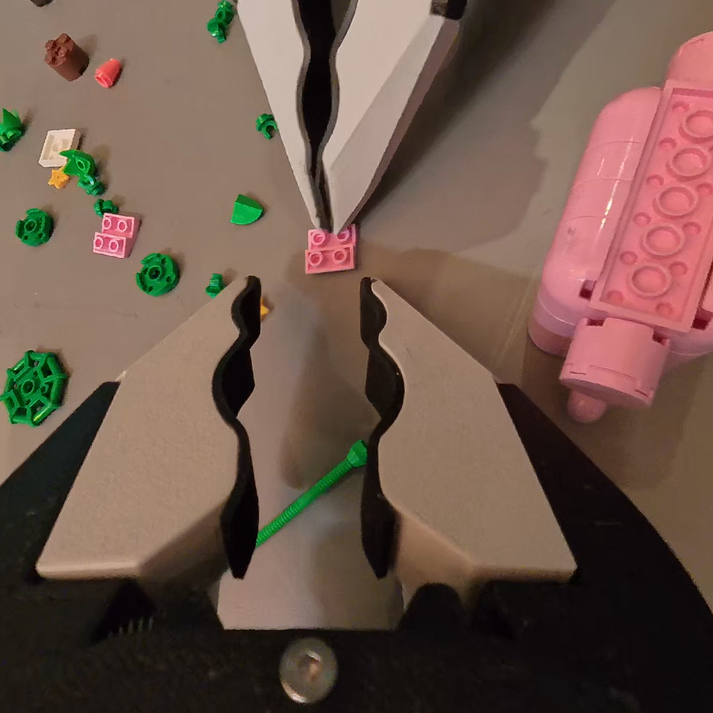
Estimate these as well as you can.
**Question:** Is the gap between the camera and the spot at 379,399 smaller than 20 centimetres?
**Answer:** Yep.

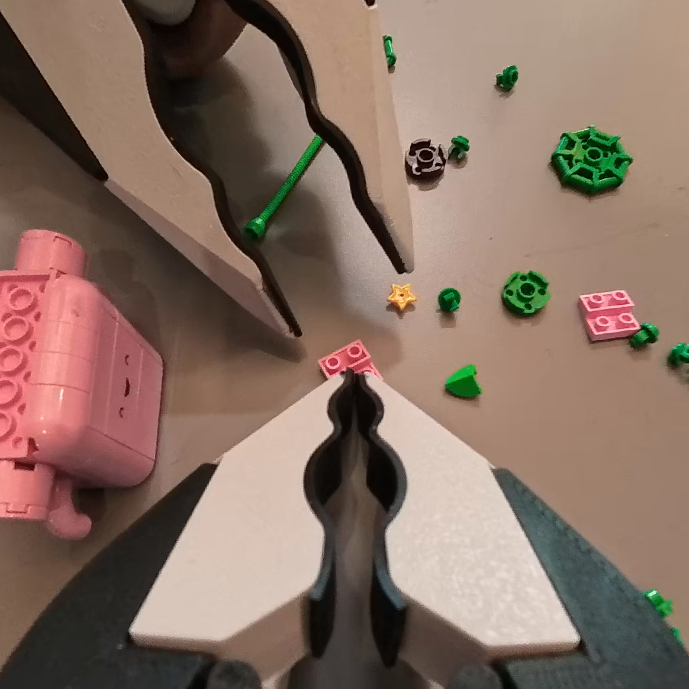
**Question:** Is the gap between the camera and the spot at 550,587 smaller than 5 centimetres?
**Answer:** Nope.

